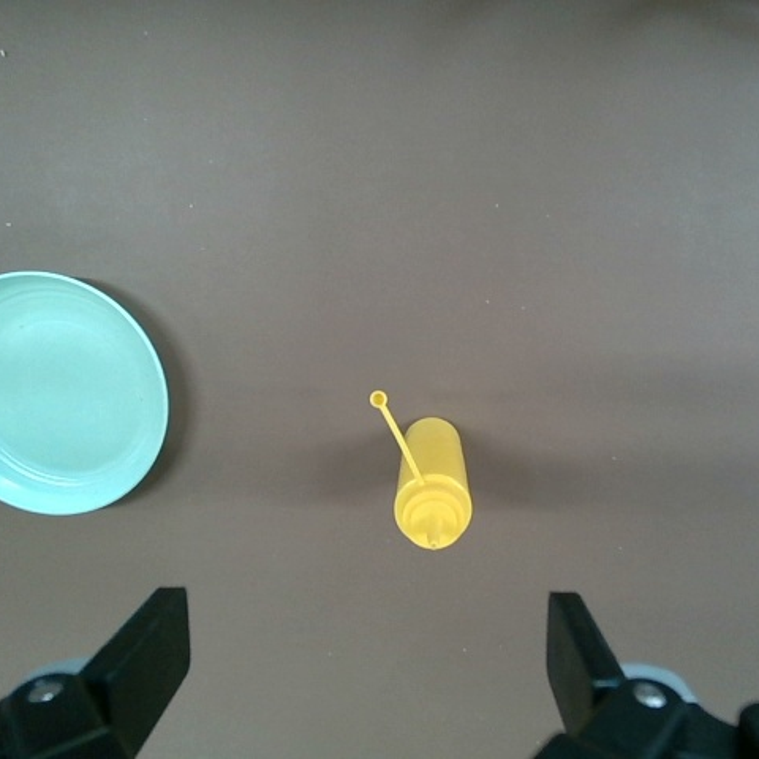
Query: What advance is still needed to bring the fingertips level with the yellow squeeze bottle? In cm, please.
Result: ~19.4cm
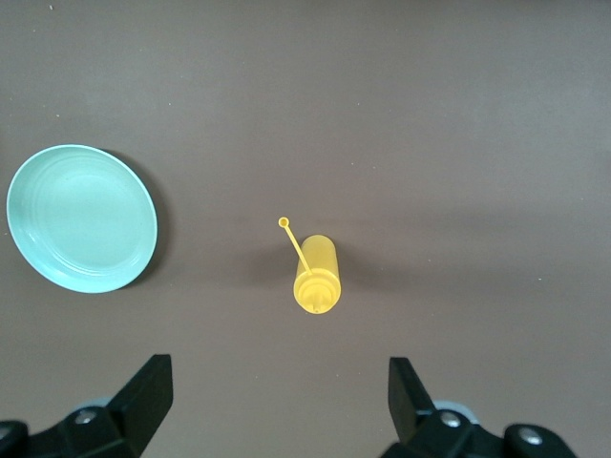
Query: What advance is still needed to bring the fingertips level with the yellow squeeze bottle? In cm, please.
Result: ~19.0cm
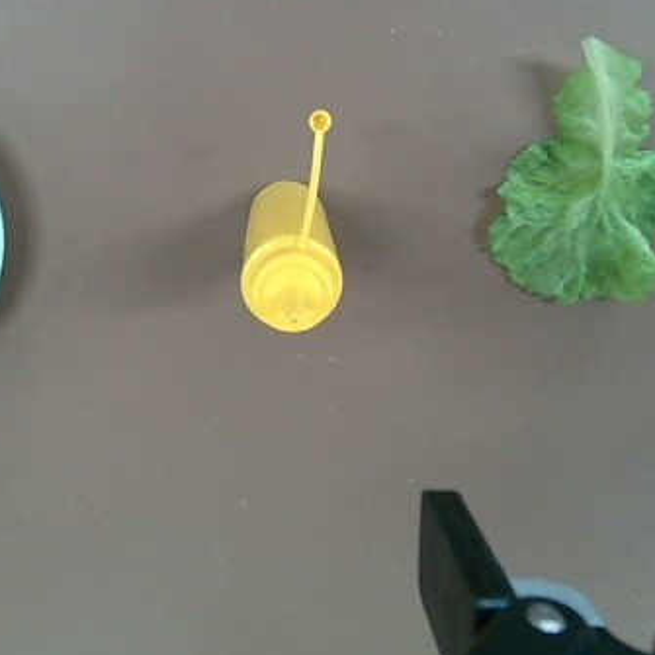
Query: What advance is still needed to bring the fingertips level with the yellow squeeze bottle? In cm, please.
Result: ~18.1cm
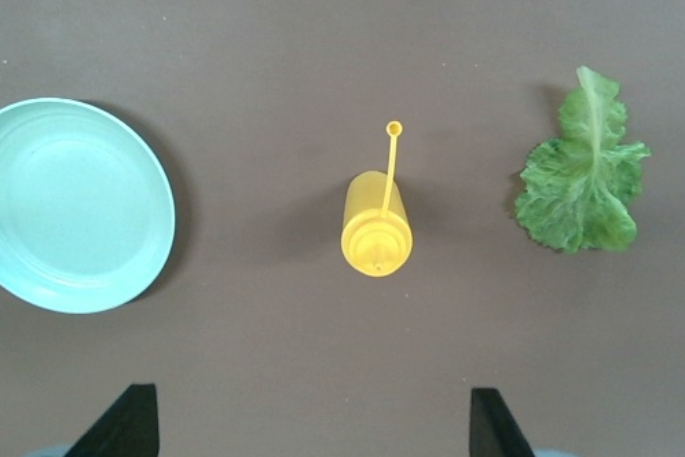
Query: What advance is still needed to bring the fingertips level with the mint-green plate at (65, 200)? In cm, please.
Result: ~33.3cm
